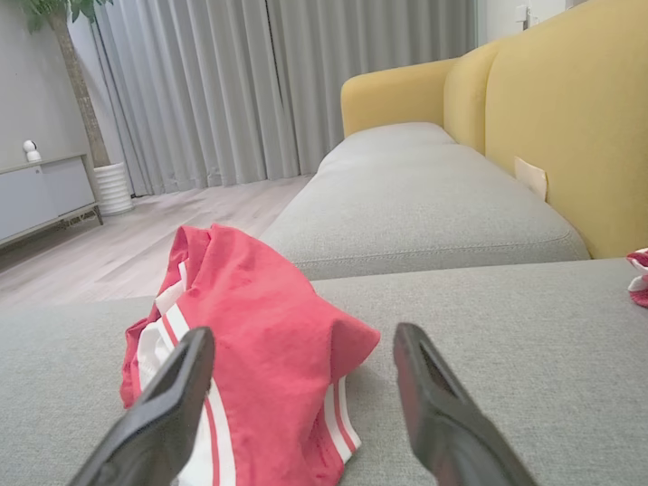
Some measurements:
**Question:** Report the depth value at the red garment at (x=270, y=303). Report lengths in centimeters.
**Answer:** 27.4 cm

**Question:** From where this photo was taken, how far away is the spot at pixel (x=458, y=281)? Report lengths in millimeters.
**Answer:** 456 mm

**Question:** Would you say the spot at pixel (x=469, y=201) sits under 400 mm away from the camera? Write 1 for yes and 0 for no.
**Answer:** 0

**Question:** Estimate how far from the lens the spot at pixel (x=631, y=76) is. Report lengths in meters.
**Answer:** 0.612 m

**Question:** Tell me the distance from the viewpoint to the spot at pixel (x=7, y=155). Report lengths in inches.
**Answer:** 111.8 in

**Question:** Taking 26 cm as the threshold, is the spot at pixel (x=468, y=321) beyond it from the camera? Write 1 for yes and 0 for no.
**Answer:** 1

